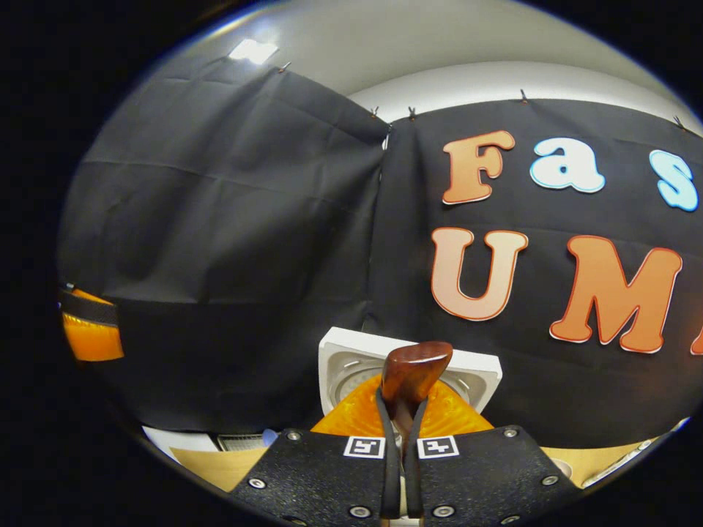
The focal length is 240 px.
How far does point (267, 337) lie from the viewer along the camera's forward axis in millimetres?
679

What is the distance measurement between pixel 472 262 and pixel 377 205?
0.494m

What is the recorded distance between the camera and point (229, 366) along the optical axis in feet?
1.950

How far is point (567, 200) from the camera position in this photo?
399 millimetres

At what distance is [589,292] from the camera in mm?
341

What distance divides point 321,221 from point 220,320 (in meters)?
0.486

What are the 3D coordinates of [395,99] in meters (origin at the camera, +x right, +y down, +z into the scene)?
(0.176, -1.001, 0.953)

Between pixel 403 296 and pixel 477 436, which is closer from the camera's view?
pixel 477 436

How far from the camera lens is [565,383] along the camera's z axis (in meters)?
0.335

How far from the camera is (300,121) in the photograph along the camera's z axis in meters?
0.694

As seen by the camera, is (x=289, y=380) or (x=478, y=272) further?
(x=289, y=380)

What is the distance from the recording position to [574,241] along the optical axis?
0.384m

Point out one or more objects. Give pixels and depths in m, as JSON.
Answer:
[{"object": "wooden spoon", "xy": [411, 377], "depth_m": 0.092}]

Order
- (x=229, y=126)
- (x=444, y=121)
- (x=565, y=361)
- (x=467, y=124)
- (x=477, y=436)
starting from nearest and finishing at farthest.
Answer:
(x=477, y=436) < (x=565, y=361) < (x=229, y=126) < (x=467, y=124) < (x=444, y=121)

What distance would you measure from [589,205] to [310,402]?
1203 millimetres

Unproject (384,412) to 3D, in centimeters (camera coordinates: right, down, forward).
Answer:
(1.2, 8.1, 9.2)

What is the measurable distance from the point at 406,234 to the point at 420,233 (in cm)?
5.6

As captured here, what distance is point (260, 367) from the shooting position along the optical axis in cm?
65.9
